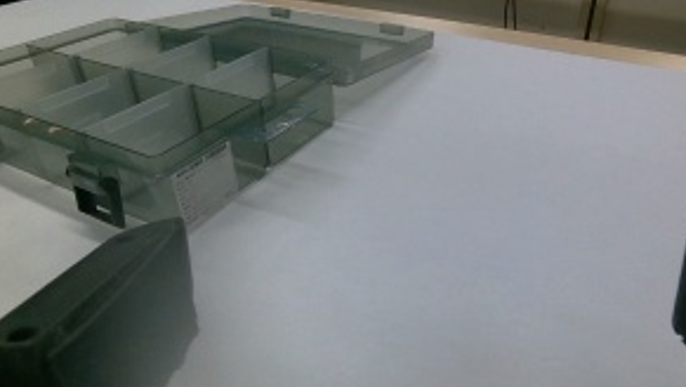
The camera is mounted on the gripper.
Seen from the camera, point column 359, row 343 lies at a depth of 178 millimetres.
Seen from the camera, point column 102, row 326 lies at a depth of 67 millimetres.
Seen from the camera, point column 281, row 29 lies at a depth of 475 millimetres.
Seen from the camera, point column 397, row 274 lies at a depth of 205 millimetres.
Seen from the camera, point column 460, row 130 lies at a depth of 300 millimetres.
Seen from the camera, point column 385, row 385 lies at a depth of 163 millimetres.
